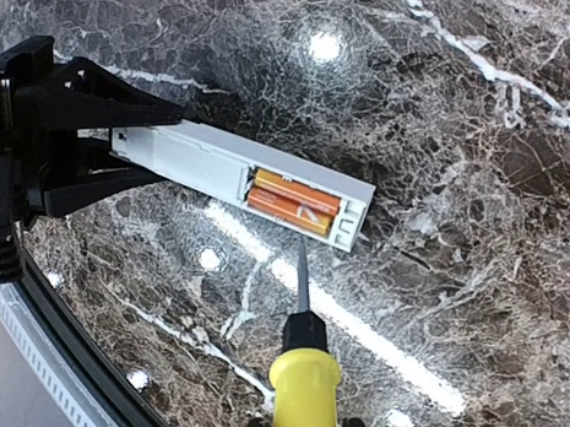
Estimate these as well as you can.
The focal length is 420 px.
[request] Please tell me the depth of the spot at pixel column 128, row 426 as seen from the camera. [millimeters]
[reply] ~327 millimeters.
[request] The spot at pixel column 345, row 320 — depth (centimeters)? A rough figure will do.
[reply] ~23 centimeters.
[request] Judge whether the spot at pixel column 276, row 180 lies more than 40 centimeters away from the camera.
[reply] No.
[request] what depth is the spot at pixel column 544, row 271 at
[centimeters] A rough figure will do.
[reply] ~18 centimeters.
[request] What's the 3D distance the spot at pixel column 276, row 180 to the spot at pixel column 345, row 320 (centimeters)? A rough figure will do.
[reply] ~9 centimeters.
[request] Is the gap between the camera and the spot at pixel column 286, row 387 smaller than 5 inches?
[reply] Yes.
